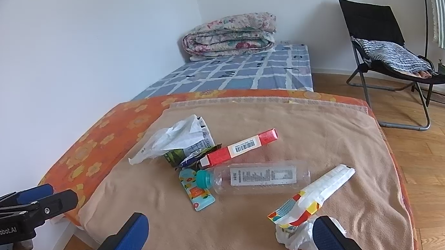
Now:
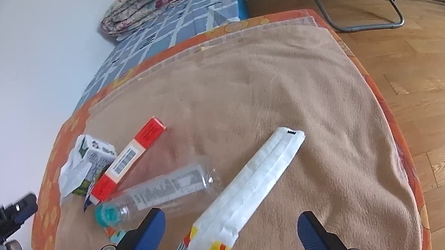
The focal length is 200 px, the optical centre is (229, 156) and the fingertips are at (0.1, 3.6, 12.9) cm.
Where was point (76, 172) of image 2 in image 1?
[186, 137]
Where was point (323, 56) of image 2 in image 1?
[370, 135]
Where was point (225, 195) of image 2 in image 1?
[318, 182]
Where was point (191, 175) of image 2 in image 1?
[286, 172]
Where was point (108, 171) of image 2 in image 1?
[230, 147]
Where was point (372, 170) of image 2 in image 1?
[386, 198]
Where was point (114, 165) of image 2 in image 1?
[236, 145]
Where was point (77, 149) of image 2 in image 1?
[197, 121]
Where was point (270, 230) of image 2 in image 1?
[331, 213]
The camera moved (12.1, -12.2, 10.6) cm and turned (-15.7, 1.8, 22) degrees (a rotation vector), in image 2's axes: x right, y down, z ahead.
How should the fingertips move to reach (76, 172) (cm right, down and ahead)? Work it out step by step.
Same point in image 1: (186, 137)
Lens distortion: too large to triangulate
Depth by eye ≈ 23.7 cm
Right of the camera ≈ -23.3 cm
Down from the camera ≈ 2.5 cm
Offset = (right, down, depth) - fingertips = (-23.3, 2.5, 23.7) - (0.1, 3.6, 12.9) = (-23.4, -1.1, 10.8) cm
Between the fingers? no
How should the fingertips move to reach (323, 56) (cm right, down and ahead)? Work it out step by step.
Same point in image 1: (370, 135)
Lens distortion: too large to triangulate
Depth by eye ≈ 25.4 cm
Right of the camera ≈ 14.4 cm
Down from the camera ≈ -15.3 cm
Offset = (right, down, depth) - fingertips = (14.4, -15.3, 25.4) - (0.1, 3.6, 12.9) = (14.3, -18.9, 12.5) cm
Between the fingers? no
